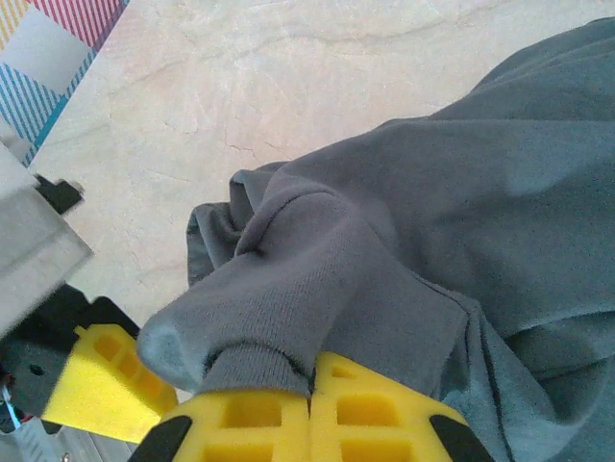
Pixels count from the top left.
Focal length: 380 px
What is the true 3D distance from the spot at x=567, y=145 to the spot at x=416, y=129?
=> 6.6 centimeters
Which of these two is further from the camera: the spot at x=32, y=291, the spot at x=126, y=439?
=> the spot at x=126, y=439
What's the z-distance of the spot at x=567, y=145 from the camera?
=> 15.0 centimeters
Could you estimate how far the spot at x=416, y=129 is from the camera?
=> 19.0 centimeters
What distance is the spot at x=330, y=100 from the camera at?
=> 31.1 centimeters
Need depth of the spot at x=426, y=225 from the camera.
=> 18.0 centimeters
